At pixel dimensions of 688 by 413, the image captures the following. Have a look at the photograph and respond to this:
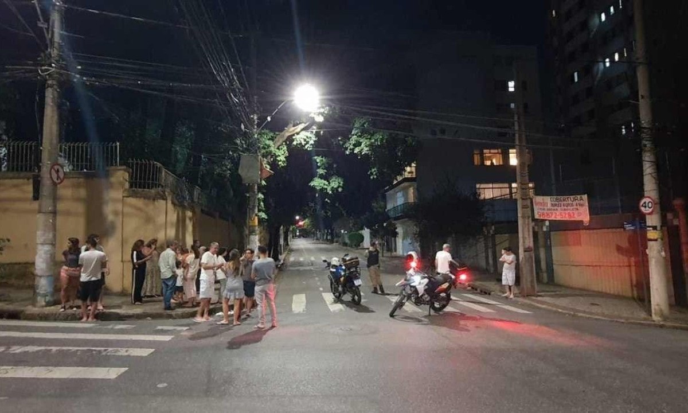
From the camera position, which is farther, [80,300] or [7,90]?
[7,90]

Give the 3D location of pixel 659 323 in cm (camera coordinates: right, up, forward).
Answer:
(691, -255, 1088)

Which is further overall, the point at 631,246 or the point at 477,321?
the point at 631,246

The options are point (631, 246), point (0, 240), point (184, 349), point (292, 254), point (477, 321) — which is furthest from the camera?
point (292, 254)

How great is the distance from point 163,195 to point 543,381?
13.0 meters

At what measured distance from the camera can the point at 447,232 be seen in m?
30.0

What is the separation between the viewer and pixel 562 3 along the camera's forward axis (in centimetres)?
6862

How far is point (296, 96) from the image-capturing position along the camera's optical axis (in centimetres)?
1752

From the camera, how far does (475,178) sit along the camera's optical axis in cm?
4606

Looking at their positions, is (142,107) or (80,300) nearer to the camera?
(80,300)

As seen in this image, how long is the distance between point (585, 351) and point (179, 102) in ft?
60.1

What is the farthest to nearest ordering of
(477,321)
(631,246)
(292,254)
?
(292,254), (631,246), (477,321)

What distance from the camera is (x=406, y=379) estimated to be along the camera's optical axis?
602 centimetres

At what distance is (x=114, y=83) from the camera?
13.2 metres

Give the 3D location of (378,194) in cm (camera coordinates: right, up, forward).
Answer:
(391, 132, 5597)

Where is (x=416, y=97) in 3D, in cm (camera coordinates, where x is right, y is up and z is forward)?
(365, 550, 2502)

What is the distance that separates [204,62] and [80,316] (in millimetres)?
9495

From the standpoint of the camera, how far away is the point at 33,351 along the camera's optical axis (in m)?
7.42

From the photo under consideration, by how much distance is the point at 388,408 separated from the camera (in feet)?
16.5

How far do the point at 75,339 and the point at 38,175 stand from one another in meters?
5.39

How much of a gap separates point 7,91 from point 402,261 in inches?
1212

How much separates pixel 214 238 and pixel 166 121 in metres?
7.14

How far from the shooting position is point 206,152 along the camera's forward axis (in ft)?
74.3
